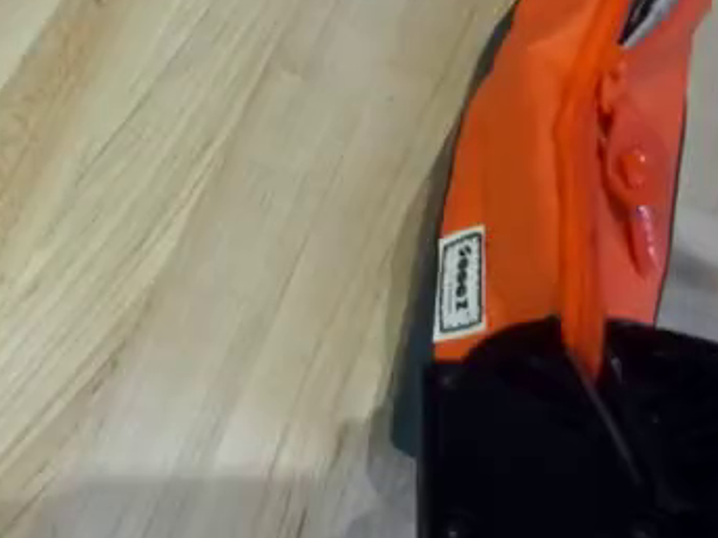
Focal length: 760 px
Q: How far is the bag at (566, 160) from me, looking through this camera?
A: Roughly 19.8 centimetres.
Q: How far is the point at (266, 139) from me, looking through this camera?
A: Roughly 31.6 centimetres.
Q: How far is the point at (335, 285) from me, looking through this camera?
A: Roughly 29.5 centimetres.
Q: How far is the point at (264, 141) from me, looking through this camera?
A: Roughly 31.6 centimetres.
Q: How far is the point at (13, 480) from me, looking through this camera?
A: Roughly 26.0 centimetres.
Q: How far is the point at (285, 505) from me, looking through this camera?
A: Roughly 26.3 centimetres.
